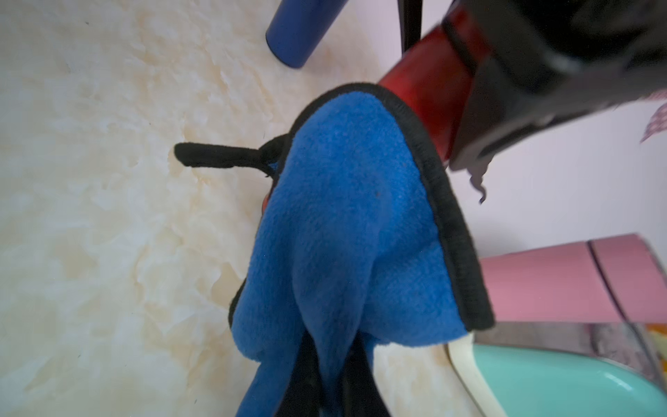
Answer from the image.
Input: Check: the upright red thermos at (426, 90) nearer than 7 cm to camera?
Output: No.
Input: Who is nearer to the camera, the spot at pixel (51, 135) or the spot at pixel (429, 73)?
Output: spot at pixel (429, 73)
Input: Depth estimate for the spot at pixel (402, 280), please. In centimetres, please. No need to be exact.
Output: 8
